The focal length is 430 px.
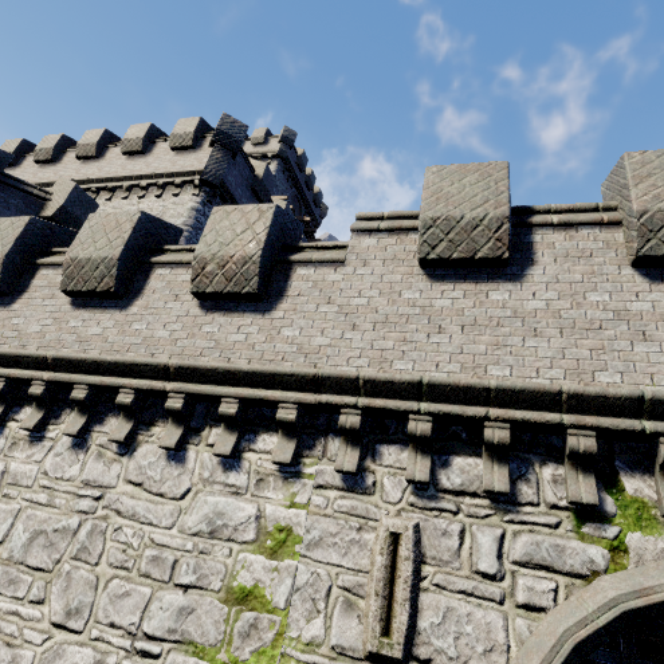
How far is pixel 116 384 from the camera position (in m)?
7.68

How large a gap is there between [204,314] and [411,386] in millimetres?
3934

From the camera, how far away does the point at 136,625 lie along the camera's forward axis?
20.3 ft

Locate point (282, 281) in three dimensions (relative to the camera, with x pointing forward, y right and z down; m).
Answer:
(7.60, -0.86, -0.92)

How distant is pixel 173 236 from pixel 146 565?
21.0 ft

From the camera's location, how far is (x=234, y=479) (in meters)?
6.73

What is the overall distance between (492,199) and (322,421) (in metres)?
4.35

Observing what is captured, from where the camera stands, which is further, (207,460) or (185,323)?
(185,323)

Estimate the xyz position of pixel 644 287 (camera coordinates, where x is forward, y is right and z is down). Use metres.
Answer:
(5.68, 4.33, -0.62)

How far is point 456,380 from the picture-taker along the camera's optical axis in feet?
19.1

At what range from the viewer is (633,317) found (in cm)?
555

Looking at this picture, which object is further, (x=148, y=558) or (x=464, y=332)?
(x=148, y=558)

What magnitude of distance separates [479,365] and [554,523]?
2.10 metres

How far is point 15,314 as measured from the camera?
9.17 meters

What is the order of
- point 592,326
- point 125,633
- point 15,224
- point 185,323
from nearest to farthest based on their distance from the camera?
point 592,326 < point 125,633 < point 185,323 < point 15,224

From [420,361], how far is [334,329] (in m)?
1.47

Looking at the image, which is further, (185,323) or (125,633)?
(185,323)

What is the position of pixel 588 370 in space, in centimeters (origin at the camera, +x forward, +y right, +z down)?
(542, 333, 49)

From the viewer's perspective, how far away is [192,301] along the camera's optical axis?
7973 mm

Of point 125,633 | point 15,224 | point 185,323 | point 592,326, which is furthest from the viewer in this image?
point 15,224

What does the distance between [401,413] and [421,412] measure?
0.29 meters

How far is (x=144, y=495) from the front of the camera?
277 inches

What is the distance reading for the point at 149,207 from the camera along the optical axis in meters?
20.5
